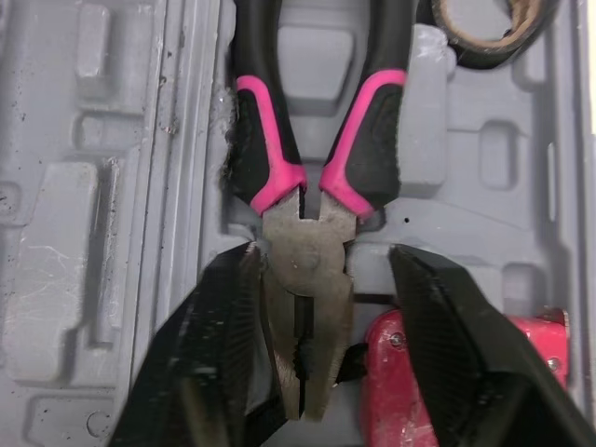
Between the spot at (372, 115) and the spot at (291, 43), the more distant from the lens is the spot at (291, 43).
Between the spot at (180, 328) and the spot at (75, 263), the more distant from the lens is the spot at (75, 263).
Seen from the camera, the spot at (298, 199) lies at a depth of 103 millimetres.
The picture puts the spot at (403, 141) at a depth of 111 millimetres.
The distance between the lens and the spot at (137, 93) is 116 millimetres.
